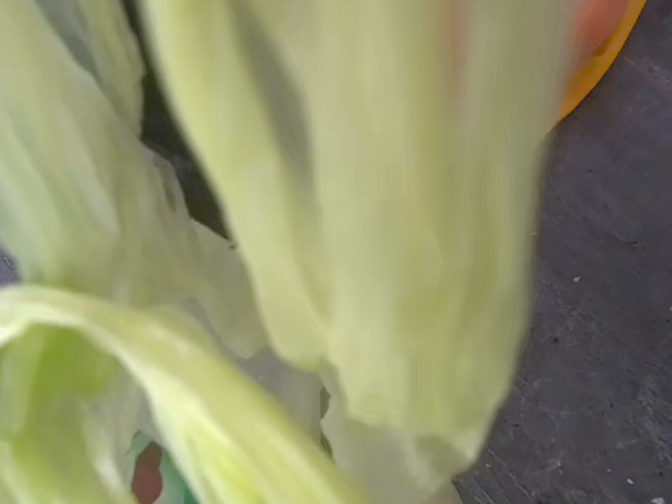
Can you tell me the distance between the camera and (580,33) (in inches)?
17.78

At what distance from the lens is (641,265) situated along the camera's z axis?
1.455 ft

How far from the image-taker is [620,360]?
41.3 cm

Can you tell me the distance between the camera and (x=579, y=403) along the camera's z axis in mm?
402

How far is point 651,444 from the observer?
0.387m

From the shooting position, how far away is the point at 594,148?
0.491m

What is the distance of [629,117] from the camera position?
50.2 cm

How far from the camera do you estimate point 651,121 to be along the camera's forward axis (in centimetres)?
50.0
